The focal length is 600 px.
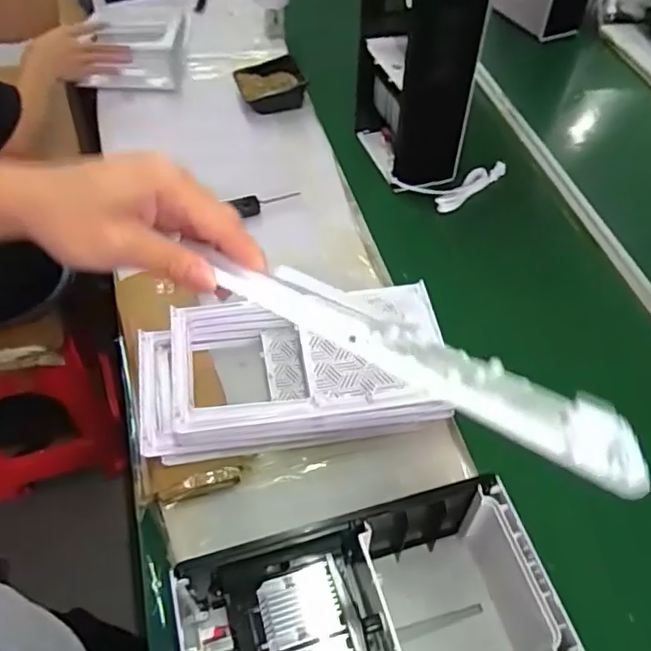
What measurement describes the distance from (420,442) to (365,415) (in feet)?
0.338

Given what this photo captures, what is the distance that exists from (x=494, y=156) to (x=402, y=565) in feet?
2.847

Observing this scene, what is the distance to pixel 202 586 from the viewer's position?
645 mm

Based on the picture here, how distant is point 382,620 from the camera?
549mm

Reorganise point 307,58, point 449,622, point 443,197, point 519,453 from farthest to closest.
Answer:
point 307,58 > point 443,197 > point 519,453 > point 449,622

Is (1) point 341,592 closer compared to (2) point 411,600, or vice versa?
(1) point 341,592

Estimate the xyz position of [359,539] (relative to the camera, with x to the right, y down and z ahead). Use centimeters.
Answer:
(3.4, 21.9, 58.5)

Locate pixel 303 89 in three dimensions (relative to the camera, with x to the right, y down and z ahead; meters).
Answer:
(-0.038, -0.487, 1.335)

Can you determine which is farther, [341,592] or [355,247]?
[355,247]

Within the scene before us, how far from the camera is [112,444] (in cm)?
159.8

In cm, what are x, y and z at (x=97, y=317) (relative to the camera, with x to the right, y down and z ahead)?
(-57.8, -1.0, 160.6)

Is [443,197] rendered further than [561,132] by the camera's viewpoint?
No

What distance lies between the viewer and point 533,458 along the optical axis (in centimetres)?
96.8

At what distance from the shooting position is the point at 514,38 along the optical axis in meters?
1.901

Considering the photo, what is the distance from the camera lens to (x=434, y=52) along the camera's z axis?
1063 millimetres

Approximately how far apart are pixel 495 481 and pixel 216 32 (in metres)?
1.397

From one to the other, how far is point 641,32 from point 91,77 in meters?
1.445

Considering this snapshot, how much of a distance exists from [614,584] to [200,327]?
76.1 centimetres

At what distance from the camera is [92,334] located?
1.623 metres

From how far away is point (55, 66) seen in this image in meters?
1.305

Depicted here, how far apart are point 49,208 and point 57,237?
16mm

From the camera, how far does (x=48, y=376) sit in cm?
142.1

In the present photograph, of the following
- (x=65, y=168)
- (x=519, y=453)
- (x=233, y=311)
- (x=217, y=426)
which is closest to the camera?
(x=65, y=168)
